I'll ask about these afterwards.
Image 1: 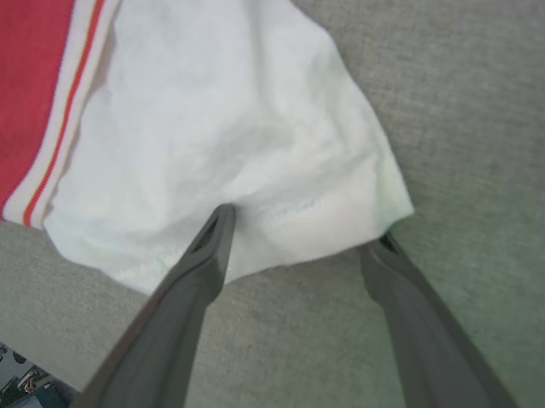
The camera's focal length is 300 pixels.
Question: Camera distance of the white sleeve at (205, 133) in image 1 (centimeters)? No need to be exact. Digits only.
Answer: 9

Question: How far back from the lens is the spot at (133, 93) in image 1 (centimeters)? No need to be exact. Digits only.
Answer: 10

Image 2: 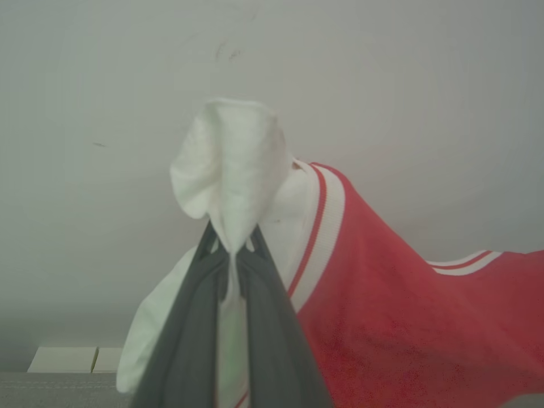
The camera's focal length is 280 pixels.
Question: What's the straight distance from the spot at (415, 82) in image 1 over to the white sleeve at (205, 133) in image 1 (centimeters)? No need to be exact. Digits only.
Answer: 7

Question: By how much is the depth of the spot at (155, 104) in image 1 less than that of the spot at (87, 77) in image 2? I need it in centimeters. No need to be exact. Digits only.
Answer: 13

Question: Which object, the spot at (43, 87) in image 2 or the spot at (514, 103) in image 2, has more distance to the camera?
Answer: spot at (514, 103) in image 2

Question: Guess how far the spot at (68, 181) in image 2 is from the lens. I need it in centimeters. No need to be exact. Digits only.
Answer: 28

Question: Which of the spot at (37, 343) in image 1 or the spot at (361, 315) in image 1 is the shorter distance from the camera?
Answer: spot at (361, 315) in image 1

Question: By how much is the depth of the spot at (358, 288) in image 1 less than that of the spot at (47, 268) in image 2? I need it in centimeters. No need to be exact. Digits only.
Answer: 23

